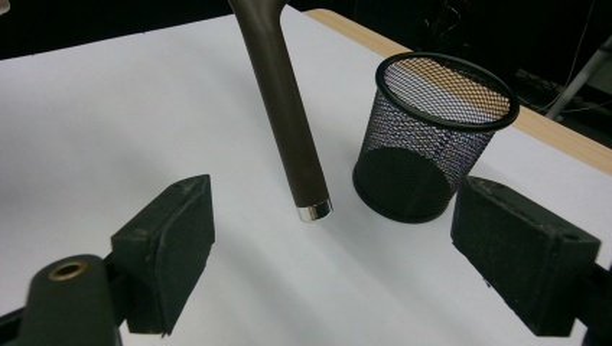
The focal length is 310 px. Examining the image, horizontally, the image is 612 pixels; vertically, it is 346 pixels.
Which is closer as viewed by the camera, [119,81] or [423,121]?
[423,121]

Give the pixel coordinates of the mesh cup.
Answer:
(433, 136)

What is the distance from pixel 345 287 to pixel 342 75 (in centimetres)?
27.2

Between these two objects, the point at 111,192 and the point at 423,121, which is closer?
the point at 423,121

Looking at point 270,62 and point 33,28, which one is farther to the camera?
point 33,28

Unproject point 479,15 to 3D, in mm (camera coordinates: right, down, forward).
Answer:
(913, -825, 1628)

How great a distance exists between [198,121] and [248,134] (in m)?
0.053

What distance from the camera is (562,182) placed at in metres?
0.289

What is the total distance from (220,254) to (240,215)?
1.34 inches

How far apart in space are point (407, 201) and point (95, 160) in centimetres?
25.4

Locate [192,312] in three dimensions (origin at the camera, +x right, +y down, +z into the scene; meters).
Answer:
(-0.067, 0.083, 0.186)

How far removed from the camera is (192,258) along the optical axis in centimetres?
7.9

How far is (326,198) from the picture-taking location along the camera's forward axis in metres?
0.159

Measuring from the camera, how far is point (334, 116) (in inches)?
13.08

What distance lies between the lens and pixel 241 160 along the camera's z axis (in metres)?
0.275

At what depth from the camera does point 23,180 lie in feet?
0.792

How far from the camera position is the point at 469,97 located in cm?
22.3

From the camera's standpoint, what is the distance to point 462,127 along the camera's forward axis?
0.172 metres

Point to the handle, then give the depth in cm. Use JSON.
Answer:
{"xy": [283, 108], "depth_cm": 14.7}
